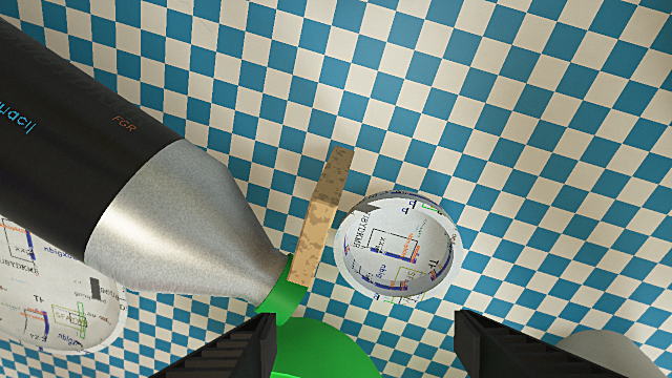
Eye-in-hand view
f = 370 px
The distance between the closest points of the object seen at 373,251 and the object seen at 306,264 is 0.004 m.
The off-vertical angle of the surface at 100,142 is 29 degrees.
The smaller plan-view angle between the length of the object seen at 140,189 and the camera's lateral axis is 34 degrees.
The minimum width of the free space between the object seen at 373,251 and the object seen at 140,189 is 0.012 m.
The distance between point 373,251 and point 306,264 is 0.062 m.
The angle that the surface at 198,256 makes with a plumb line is 52 degrees.
